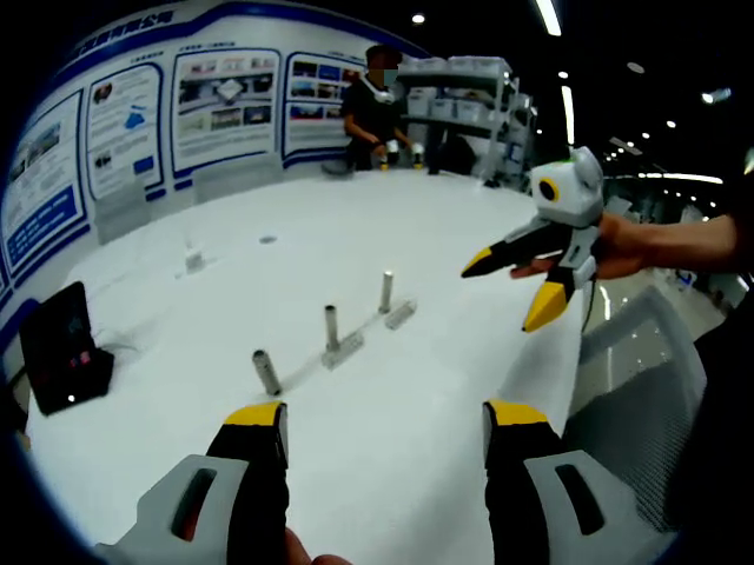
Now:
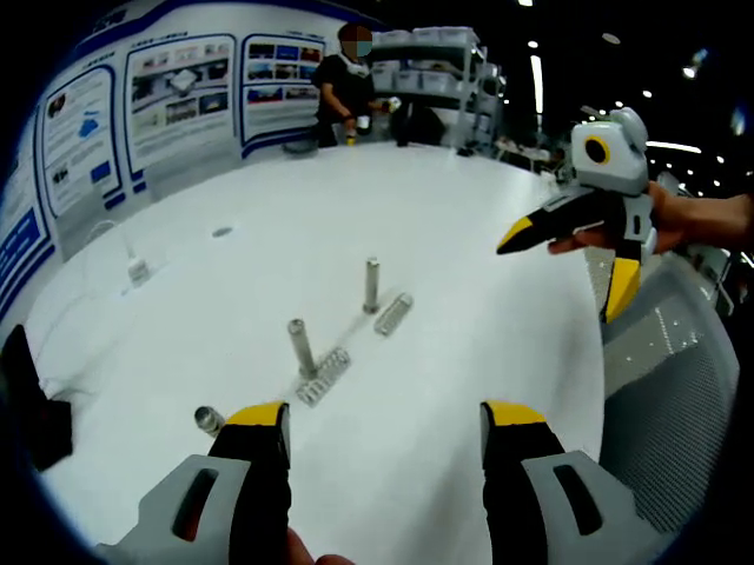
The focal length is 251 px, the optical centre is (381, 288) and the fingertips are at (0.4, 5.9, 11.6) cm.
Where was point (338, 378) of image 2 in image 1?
[354, 354]
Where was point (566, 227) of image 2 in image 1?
[524, 256]
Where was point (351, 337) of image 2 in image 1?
[366, 327]
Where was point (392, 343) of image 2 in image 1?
[398, 336]
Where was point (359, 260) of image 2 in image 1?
[380, 273]
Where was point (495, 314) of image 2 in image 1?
[482, 323]
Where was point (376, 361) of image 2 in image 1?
[385, 348]
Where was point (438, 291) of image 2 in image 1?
[441, 301]
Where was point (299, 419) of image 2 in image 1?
[322, 377]
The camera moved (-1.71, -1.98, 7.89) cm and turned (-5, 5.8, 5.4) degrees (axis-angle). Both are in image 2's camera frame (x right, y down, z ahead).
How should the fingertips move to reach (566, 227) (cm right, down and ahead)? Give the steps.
In image 1: (524, 256)
Lens distortion: too large to triangulate
Depth ≈ 19.0 cm
Right of the camera ≈ 18.0 cm
Down from the camera ≈ -5.9 cm
Offset = (right, down, depth) - fingertips = (18.0, -5.9, 19.0) - (0.4, 5.9, 11.6) = (17.6, -11.8, 7.4) cm
Between the fingers? no
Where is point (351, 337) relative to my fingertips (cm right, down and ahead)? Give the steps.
In image 1: (366, 327)
Lens distortion: small
Corrected for the turn = (366, 327) rotated by (5, -5.8, -5.4) degrees = (343, 308)
Shift in y = 308 - 337 = -29 px
Pixels from centre = 308 - 288 = 20 px
Depth = (focal length × move down - pixels from centre × move ahead) / shift = (251 × (-1.98) - 20 × 7.89) / (-29) = (-496.98 - 157.8) / (-29) = -654.78 / (-29) = 22.6 cm
Right of the camera = (x - centre x) × depth / focal length = (351 - 381) × 22.6 / 251 = -2.7 cm
Down from the camera = (y - centre y) × depth / focal length = (337 - 288) × 22.6 / 251 = 4.4 cm
Offset = (right, down, depth) - fingertips = (-2.7, 4.4, 22.6) - (0.4, 5.9, 11.6) = (-3.1, -1.5, 11.0) cm
Between the fingers? no
